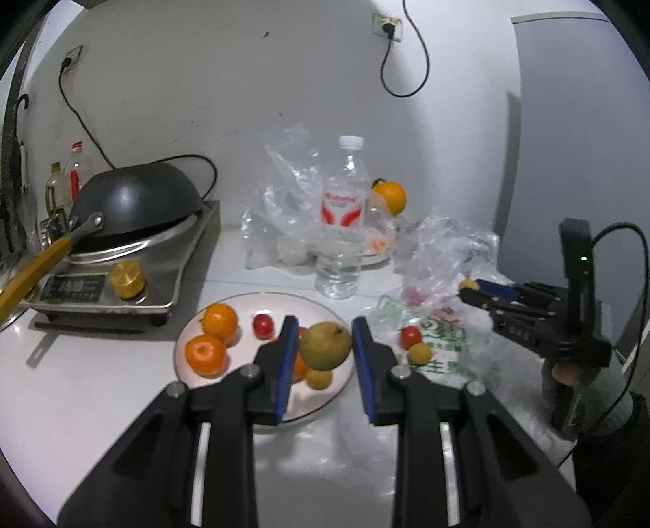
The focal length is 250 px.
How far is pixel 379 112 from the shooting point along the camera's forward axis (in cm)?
57.6

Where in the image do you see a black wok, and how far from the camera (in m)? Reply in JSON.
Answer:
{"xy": [134, 203], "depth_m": 0.296}

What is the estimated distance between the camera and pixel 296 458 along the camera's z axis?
14.5cm

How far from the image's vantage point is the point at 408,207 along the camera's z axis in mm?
718

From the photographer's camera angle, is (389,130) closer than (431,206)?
Yes

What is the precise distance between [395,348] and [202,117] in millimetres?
633

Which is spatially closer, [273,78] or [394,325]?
[394,325]

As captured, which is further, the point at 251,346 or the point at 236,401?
the point at 251,346

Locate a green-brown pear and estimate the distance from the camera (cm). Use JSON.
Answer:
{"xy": [325, 345], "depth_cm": 10.9}

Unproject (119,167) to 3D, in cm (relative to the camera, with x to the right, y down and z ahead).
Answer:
(-54.8, -25.6, 46.6)

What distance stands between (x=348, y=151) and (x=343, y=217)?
0.285 ft

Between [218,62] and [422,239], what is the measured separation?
62.1 cm

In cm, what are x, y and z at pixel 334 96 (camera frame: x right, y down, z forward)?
(3.1, -42.7, 53.5)

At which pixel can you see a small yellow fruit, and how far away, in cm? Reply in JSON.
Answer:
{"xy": [319, 378], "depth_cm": 19.6}

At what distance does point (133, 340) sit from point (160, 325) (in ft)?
0.142

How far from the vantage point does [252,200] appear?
1.298 feet

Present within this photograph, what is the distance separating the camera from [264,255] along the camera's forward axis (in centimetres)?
42.9

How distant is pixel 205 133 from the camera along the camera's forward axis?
505mm

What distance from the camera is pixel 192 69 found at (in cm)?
41.6

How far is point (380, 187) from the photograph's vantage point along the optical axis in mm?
579

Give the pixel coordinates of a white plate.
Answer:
[321, 404]
